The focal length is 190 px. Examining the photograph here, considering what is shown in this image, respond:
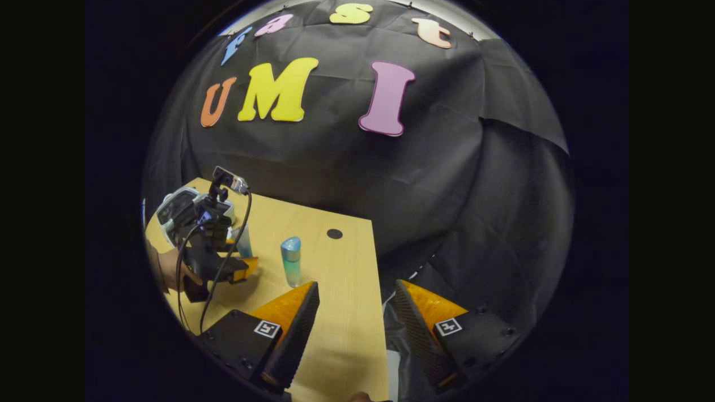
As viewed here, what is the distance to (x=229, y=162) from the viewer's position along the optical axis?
2.323 ft

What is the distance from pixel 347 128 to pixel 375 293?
1.983ft

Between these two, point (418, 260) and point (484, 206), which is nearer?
point (484, 206)

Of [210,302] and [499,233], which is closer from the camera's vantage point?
[210,302]

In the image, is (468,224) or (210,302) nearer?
(210,302)

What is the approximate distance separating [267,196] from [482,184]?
0.965 m

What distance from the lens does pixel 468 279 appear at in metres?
0.696

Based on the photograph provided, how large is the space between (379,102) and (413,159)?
0.281 metres

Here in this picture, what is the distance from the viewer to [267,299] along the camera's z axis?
0.334 m

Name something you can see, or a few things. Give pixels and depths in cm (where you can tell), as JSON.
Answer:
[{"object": "suitcase", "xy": [175, 203]}, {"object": "tube", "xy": [243, 241], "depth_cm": 36.3}, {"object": "bottle", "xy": [290, 260], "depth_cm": 33.9}]

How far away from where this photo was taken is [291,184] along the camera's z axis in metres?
0.737

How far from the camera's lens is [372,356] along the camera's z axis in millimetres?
251

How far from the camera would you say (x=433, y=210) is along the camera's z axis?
81.0cm

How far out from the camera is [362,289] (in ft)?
1.437

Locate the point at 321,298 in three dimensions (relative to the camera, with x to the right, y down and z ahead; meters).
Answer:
(-0.085, 0.261, 0.380)

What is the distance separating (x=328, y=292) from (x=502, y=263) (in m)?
0.684

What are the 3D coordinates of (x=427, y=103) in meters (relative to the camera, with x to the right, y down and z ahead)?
(0.275, -0.442, 0.609)

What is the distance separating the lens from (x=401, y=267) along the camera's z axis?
3.161 ft
